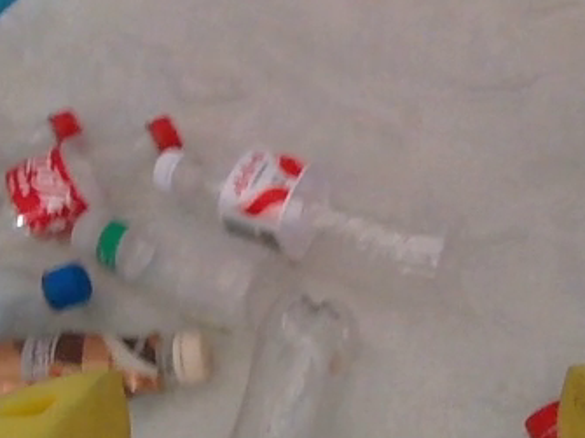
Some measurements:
Looking through the camera, the surface at column 351, row 171 is about 51.6 cm away.
Between the surface at column 540, row 407 and the surface at column 344, row 309, the distance is 13.3 cm.
In this photo, of the surface at column 430, row 381 and the surface at column 88, row 260, the one closer to the camera is the surface at column 430, row 381.
Between the surface at column 540, row 407 and the surface at column 419, row 227, the lens is nearest to the surface at column 540, row 407.
distance from the surface at column 430, row 381 to the surface at column 419, row 227 is roughly 10.6 cm
The surface at column 344, row 309 sits 46.0 cm from the camera.
The scene depth at the surface at column 470, row 266 is 45.6 cm.
distance from the surface at column 351, row 171 to the surface at column 88, row 260 is roughly 21.2 cm
